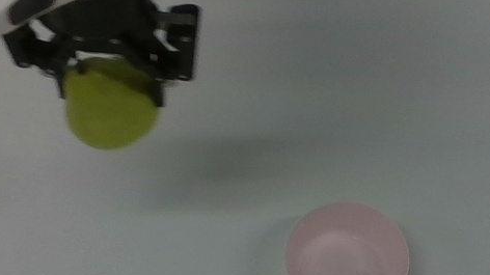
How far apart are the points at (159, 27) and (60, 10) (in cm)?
8.2
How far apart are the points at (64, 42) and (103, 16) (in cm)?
6.9
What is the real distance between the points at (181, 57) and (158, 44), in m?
0.032
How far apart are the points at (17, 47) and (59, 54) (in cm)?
3.3
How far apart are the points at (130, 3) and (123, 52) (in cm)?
6.5
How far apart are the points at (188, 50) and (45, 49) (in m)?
0.115
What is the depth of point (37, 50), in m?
0.693
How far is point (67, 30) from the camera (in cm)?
61.3
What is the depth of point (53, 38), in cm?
69.5
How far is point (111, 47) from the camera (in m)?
0.655
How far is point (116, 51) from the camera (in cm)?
65.9
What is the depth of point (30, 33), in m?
0.691
